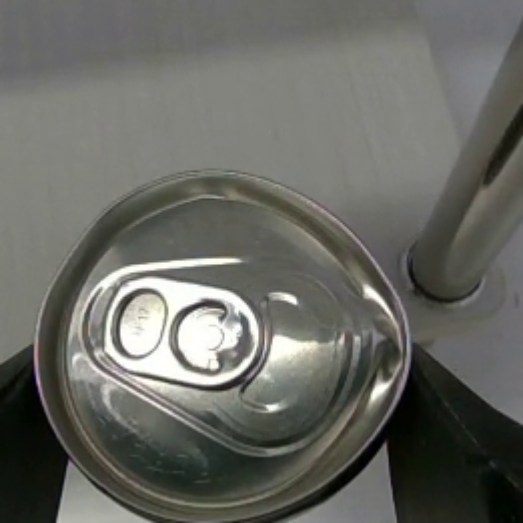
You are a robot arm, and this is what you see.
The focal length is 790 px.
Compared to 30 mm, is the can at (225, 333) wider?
yes
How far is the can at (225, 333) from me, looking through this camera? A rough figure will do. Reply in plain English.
The estimated depth of the can at (225, 333) from the camera is 12 cm.
